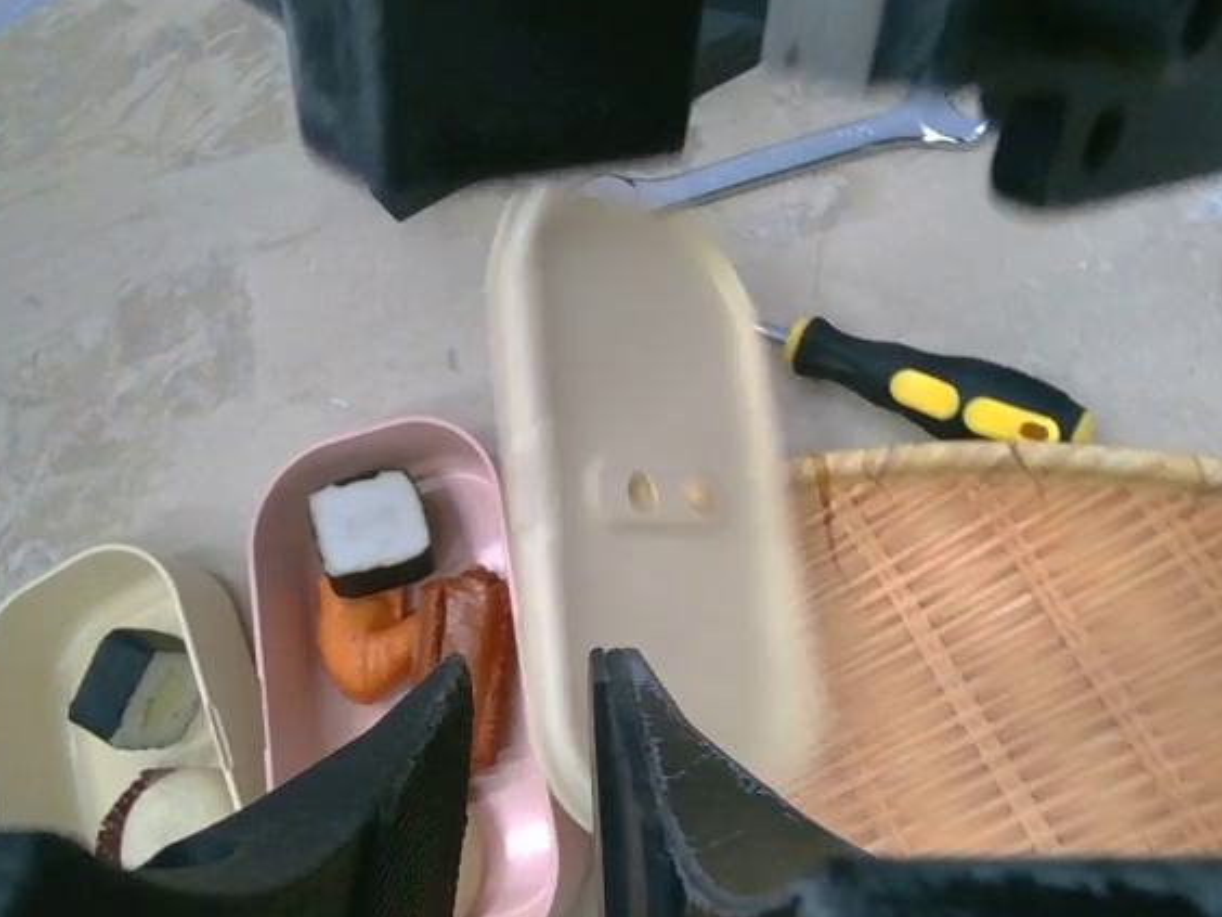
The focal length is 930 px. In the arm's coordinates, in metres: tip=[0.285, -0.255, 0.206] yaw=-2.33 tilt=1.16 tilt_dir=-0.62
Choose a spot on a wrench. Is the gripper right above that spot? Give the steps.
Wrench: pixel (921, 122)
Spot straight below the gripper: (733, 734)
Gap right in the picture ≈ 0.084 m
Gap up in the picture ≈ 0.223 m
Picture right, in the arm's axes = (cos(yaw), sin(yaw)) = (cos(-2.33), sin(-2.33)) = (-0.688, -0.725)
Picture up, in the arm's axes = (-sin(yaw), cos(yaw)) = (0.725, -0.688)
Move = gap right · picture right + gap up · picture up = 0.084 · (-0.688, -0.725) + 0.223 · (0.725, -0.688) = (0.104, -0.214) m
New position = tip + move = (0.285, -0.255) + (0.104, -0.214) = (0.389, -0.469) m
Distance to move = √(0.104² + (-0.214)²) = 0.238 m
Lined up (within 0.02 m)? 0.238 ≥ 0.02, so no
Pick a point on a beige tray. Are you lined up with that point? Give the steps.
Beige tray: pixel (1112, 618)
Spot straight below the gripper: (733, 734)
Gap right in the picture ≈ 0.119 m
Gap up in the picture ≈ 0.029 m
Picture right, in the arm's axes = (cos(yaw), sin(yaw)) = (cos(-2.33), sin(-2.33)) = (-0.688, -0.725)
Picture up, in the arm's axes = (-sin(yaw), cos(yaw)) = (0.725, -0.688)
Move = gap right · picture right + gap up · picture up = 0.119 · (-0.688, -0.725) + 0.029 · (0.725, -0.688) = (-0.061, -0.106) m
New position = tip + move = (0.285, -0.255) + (-0.061, -0.106) = (0.224, -0.361) m
Distance to move = √((-0.061)² + (-0.106)²) = 0.122 m
Lined up (within 0.02 m)? 0.122 ≥ 0.02, so no
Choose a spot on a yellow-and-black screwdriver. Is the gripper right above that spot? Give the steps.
Yellow-and-black screwdriver: pixel (967, 397)
Spot straight below the gripper: (733, 734)
Gap right in the picture ≈ 0.085 m
Gap up in the picture ≈ 0.102 m
Picture right, in the arm's axes = (cos(yaw), sin(yaw)) = (cos(-2.33), sin(-2.33)) = (-0.688, -0.725)
Picture up, in the arm's axes = (-sin(yaw), cos(yaw)) = (0.725, -0.688)
Move = gap right · picture right + gap up · picture up = 0.085 · (-0.688, -0.725) + 0.102 · (0.725, -0.688) = (0.015, -0.132) m
New position = tip + move = (0.285, -0.255) + (0.015, -0.132) = (0.300, -0.387) m
Distance to move = √(0.015² + (-0.132)²) = 0.133 m
Lined up (within 0.02 m)? 0.133 ≥ 0.02, so no
